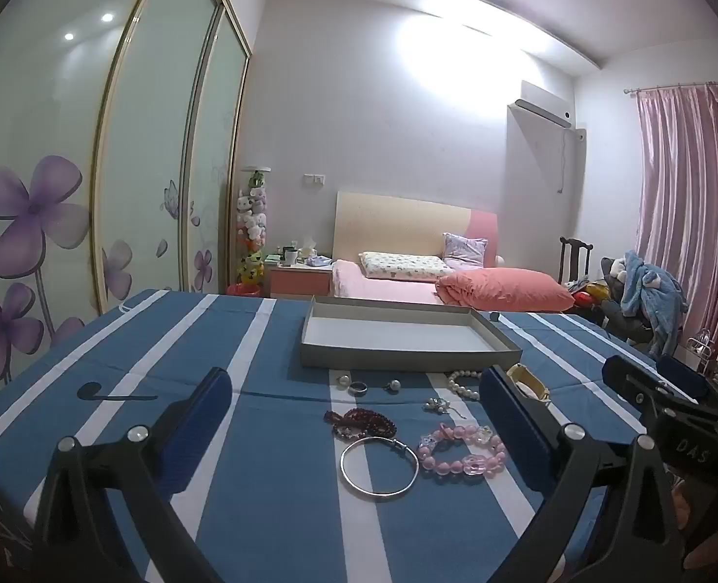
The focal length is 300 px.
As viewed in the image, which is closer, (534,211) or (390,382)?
(390,382)

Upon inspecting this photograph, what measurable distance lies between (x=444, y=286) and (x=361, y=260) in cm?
74.4

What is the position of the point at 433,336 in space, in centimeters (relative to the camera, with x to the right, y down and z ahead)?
(13.2, 8.0, 51.8)

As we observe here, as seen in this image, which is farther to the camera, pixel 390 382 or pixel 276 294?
pixel 276 294

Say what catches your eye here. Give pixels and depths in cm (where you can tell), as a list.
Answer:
- empty grey tray (407,356): 38.2 cm
- thin silver bangle (379,467)
- pink bead bracelet (463,452)
- nightstand (298,277): 214.1 cm
- ring (358,388)
- bed (407,281): 207.1 cm

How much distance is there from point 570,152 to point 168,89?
3.690 metres

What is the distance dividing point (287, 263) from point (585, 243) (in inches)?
116.88

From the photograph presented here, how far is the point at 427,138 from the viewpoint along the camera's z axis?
231.1cm

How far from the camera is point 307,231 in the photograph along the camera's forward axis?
239.9 centimetres

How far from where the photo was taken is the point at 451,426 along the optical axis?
0.946ft

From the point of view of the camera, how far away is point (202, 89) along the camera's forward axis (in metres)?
1.230

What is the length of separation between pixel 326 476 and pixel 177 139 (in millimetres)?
1640

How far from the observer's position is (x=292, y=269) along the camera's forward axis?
6.962ft

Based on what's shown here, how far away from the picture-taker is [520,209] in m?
2.588

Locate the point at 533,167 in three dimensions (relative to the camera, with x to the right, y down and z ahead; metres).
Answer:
(1.781, -1.261, 2.494)

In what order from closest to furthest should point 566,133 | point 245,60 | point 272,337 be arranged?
point 272,337 → point 245,60 → point 566,133

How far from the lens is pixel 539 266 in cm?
278.0

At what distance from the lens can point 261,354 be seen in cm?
39.8
